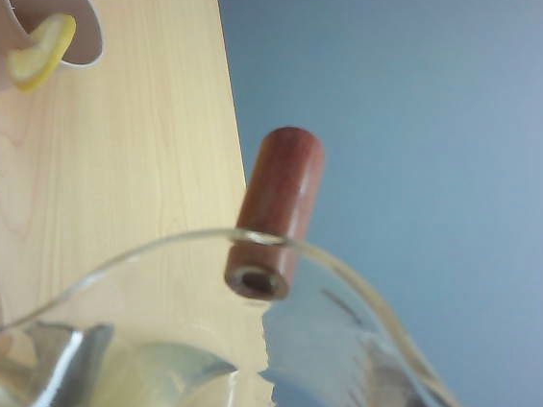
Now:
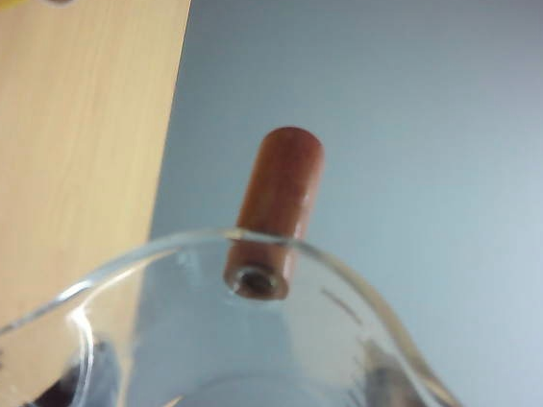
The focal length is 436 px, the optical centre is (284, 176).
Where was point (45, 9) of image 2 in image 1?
[92, 77]
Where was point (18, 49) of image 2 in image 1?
[82, 119]
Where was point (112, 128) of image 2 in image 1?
[189, 160]
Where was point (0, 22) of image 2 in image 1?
[58, 102]
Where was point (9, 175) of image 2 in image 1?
[112, 229]
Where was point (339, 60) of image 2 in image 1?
[381, 14]
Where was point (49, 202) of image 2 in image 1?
[155, 242]
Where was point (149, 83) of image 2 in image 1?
[208, 108]
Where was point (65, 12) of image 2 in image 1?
[111, 73]
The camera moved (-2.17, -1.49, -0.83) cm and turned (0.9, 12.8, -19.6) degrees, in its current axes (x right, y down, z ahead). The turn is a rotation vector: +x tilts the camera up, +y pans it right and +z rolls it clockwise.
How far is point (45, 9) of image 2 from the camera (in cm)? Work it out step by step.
Same point in image 1: (92, 77)
Lens distortion: small
With the camera's turn undone = (92, 77) rotated by (-0.9, -12.8, 19.6) degrees = (16, -11)
Shift in x = 16 - 45 = -29 px
Pixels from centre = 16 - 284 = -268 px
Depth = (focal length * move right - pixels from centre * move ahead) / shift = (436 * (-2.17) - (-268) * (-0.83)) / (-29) = (-946.12 - 222.44) / (-29) = -1168.56 / (-29) = 40.3 cm
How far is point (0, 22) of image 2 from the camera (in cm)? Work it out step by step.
Same point in image 1: (58, 102)
Lens distortion: small
With the camera's turn undone = (58, 102) rotated by (-0.9, -12.8, 19.6) degrees = (-35, -2)
Shift in x = -35 - 0 = -35 px
Pixels from centre = -35 - 284 = -319 px
Depth = (focal length * move right - pixels from centre * move ahead) / shift = (436 * (-2.17) - (-319) * (-0.83)) / (-35) = (-946.12 - 264.77) / (-35) = -1210.89 / (-35) = 34.6 cm
